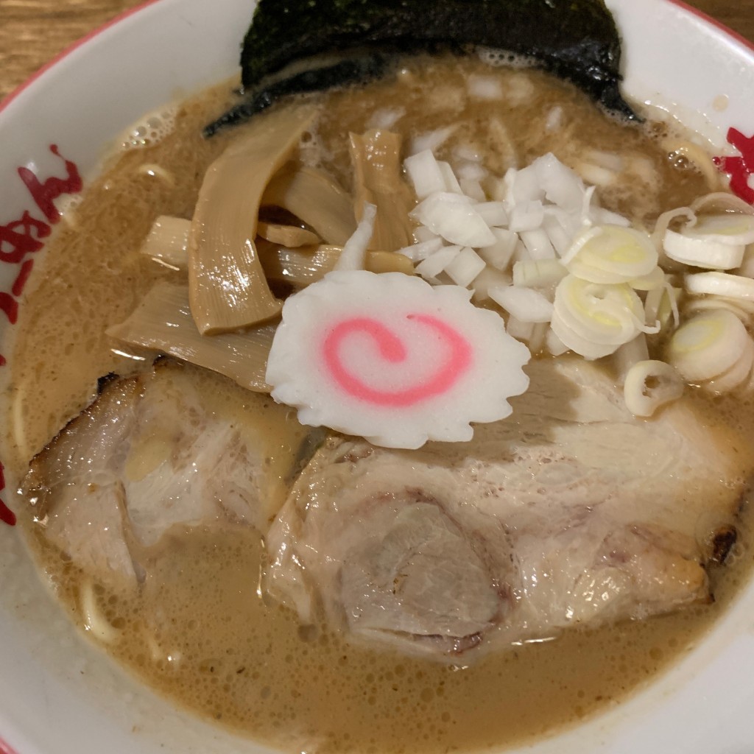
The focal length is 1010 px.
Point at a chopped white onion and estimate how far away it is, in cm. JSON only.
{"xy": [453, 219], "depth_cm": 22.6}
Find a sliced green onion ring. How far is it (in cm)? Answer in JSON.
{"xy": [707, 344], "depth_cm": 21.4}
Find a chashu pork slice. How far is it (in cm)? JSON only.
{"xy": [151, 470], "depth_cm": 20.6}
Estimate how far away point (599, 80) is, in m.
0.242
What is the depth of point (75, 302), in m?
0.227
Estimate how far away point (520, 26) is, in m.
0.242
